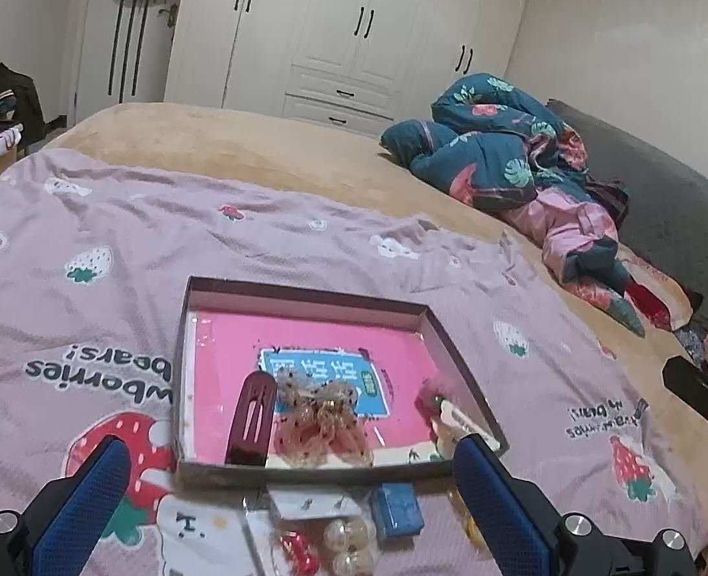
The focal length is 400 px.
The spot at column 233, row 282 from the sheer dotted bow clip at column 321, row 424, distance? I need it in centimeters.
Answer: 19.1
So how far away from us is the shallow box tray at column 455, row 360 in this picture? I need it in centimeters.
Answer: 45.5
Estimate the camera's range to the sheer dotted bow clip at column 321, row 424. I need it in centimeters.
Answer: 31.2
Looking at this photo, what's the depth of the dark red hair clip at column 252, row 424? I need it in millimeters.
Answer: 307
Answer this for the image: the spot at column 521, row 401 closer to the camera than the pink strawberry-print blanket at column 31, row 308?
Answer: No.
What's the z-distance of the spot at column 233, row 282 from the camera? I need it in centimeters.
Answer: 41.9
